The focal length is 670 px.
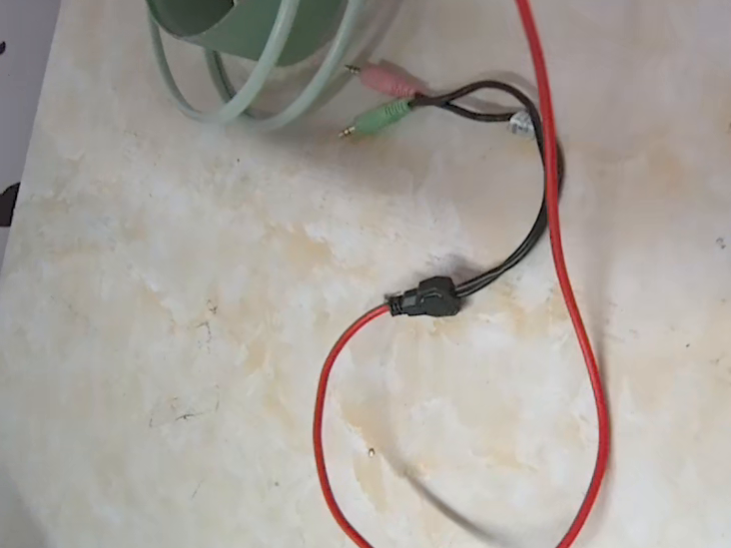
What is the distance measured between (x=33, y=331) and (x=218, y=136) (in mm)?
240

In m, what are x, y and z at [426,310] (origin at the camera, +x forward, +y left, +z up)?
(0.272, -0.026, -0.014)

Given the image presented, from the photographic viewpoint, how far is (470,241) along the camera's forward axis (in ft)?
0.88

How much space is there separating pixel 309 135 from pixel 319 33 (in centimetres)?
5.5

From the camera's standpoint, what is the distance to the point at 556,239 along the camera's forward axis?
235mm

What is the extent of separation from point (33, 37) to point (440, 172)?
0.49m

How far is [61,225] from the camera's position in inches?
21.53

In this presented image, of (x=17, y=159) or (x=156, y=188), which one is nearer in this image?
(x=156, y=188)

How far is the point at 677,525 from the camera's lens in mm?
187

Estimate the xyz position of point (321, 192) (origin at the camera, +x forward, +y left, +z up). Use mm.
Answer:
(341, 17, 35)

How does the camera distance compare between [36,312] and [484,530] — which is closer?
[484,530]

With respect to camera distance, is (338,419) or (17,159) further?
(17,159)

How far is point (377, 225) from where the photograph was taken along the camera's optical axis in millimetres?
308

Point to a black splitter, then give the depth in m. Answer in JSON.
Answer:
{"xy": [424, 297], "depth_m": 0.270}

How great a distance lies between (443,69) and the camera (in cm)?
29.1

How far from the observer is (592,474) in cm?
21.2

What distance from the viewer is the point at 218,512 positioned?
368 mm

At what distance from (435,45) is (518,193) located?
7.9 centimetres
